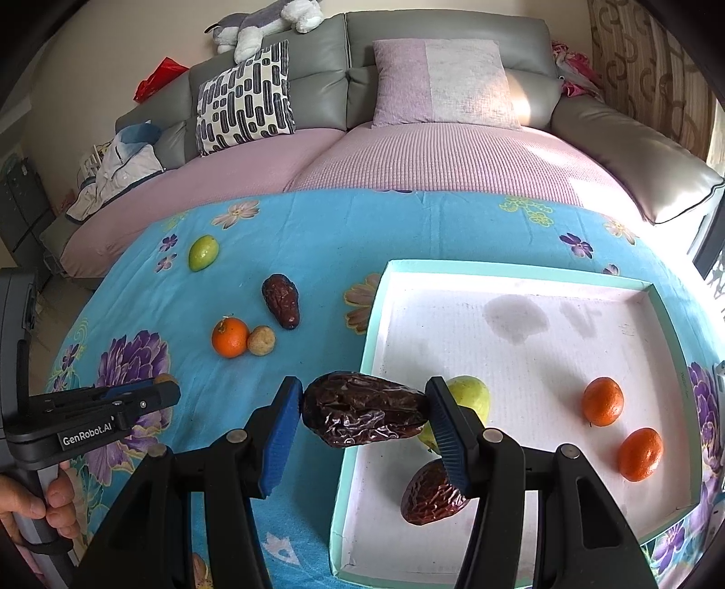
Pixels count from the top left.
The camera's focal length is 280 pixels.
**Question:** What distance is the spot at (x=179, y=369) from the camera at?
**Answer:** 223 millimeters

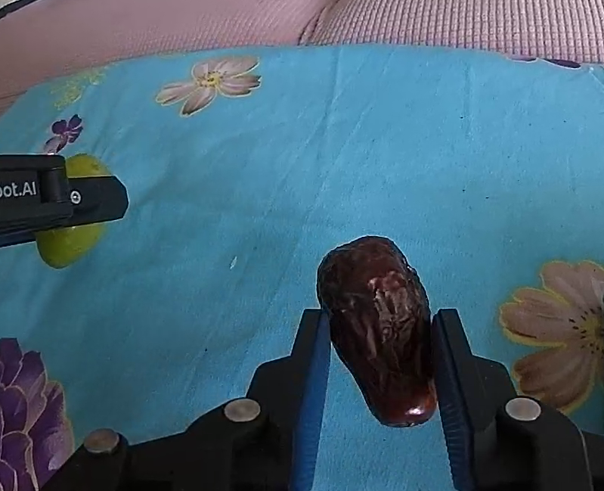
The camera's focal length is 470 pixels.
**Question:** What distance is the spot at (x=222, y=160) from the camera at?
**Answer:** 277 millimeters

